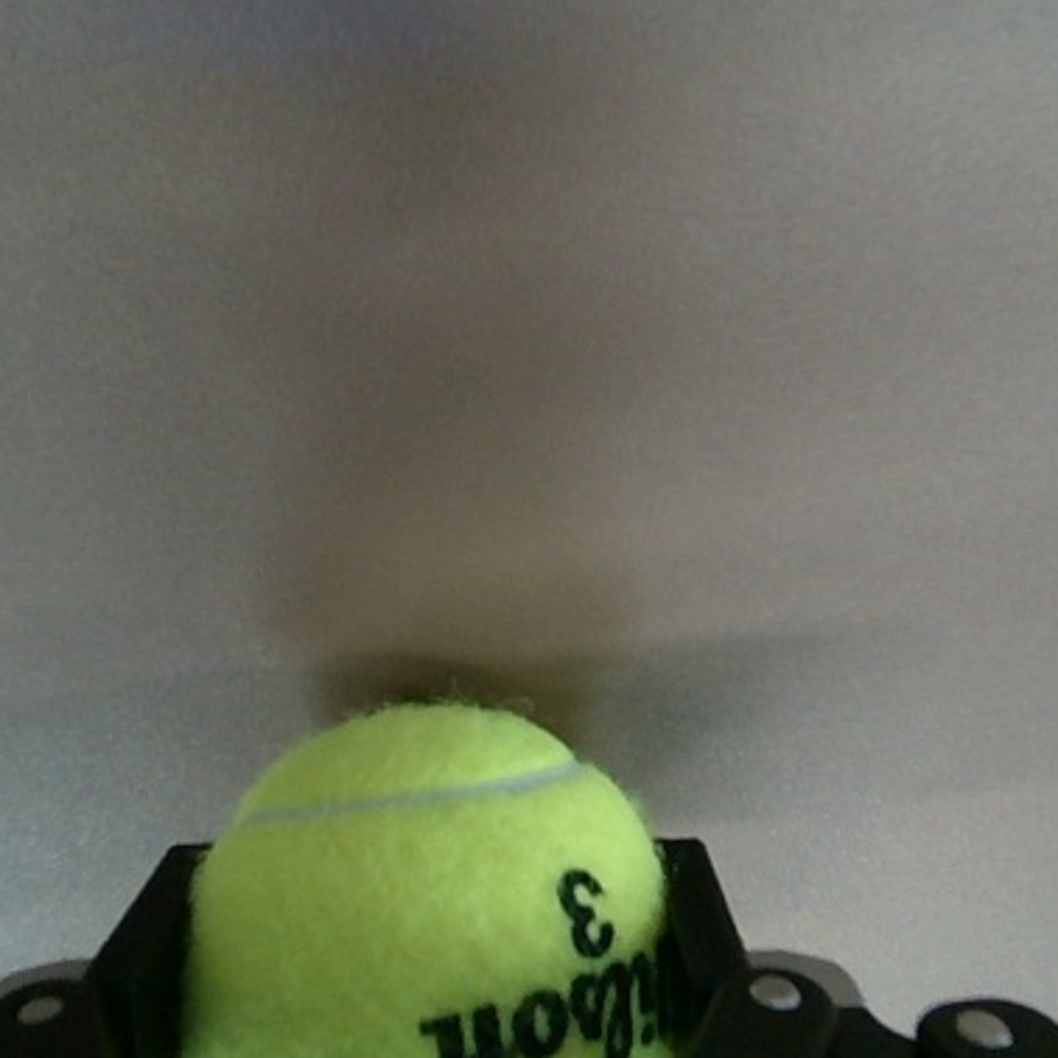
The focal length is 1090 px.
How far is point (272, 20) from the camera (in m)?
0.111
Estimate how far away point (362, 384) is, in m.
0.131
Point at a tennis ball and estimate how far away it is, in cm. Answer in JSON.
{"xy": [429, 955], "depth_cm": 10.8}
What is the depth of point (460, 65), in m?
0.113
